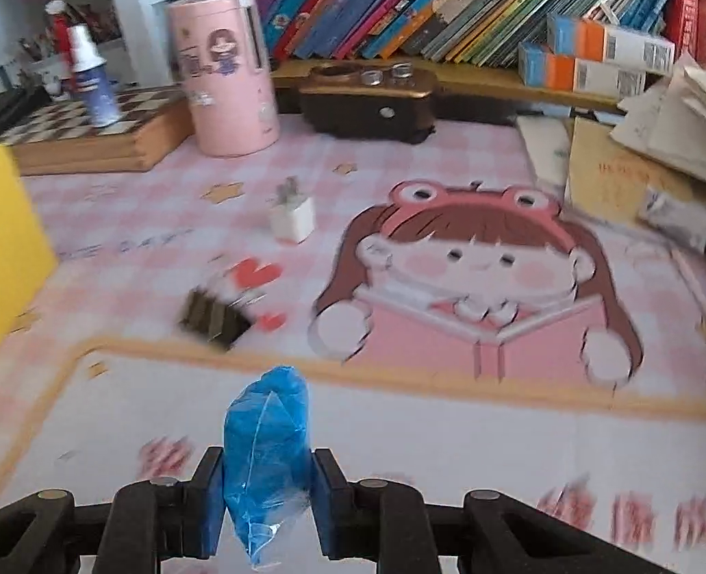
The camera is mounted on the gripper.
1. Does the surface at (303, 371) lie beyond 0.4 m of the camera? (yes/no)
No.
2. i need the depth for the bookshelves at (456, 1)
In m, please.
Approximately 0.532 m.
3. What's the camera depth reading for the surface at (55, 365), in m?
I'd say 0.288 m.
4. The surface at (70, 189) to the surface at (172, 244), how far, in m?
roughly 0.201 m
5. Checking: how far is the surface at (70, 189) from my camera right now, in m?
The surface at (70, 189) sits about 0.482 m away.
